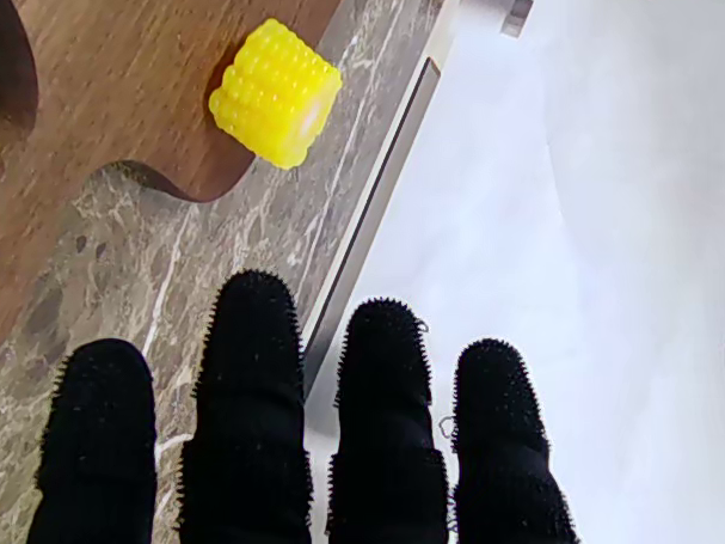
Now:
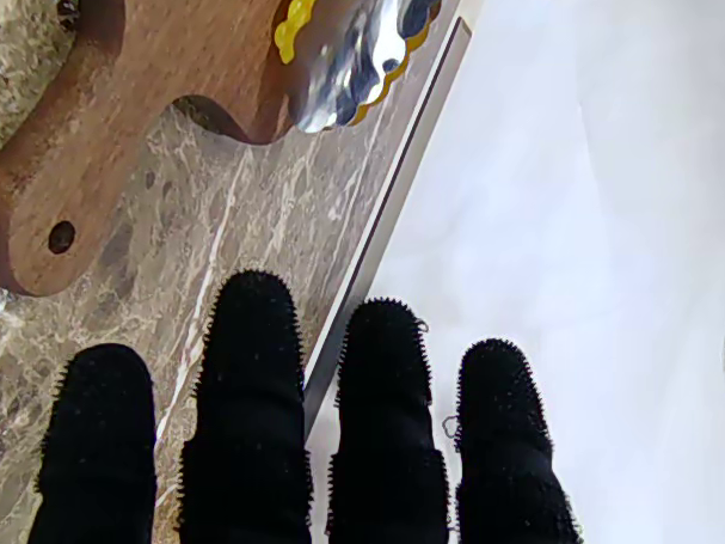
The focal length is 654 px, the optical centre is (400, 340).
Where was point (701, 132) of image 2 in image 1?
[667, 173]
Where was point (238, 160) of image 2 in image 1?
[182, 216]
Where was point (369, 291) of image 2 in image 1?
[342, 322]
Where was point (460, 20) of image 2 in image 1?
[429, 61]
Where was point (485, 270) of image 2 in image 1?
[454, 310]
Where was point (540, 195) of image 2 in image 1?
[508, 235]
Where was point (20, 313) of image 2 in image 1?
out of view
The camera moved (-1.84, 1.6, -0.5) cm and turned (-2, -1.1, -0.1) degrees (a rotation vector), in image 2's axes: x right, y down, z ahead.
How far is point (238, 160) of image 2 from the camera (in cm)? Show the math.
Match in image 1: (182, 216)
Lens distortion: small
Corrected for the turn = (182, 216) rotated by (2, 1.1, 0.1) degrees = (195, 193)
Shift in x = 195 - 238 = -43 px
Pixels from centre = 195 - 400 = -205 px
Depth = (focal length × move right - pixels from centre × move ahead) / shift = (654 × (-1.84) - (-205) × (-0.5)) / (-43) = (-1203.36 - 102.5) / (-43) = -1305.86 / (-43) = 30.4 cm
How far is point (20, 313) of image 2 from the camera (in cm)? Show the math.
Match in image 1: out of view, so can't triangulate
Depth ≈ 20.4 cm
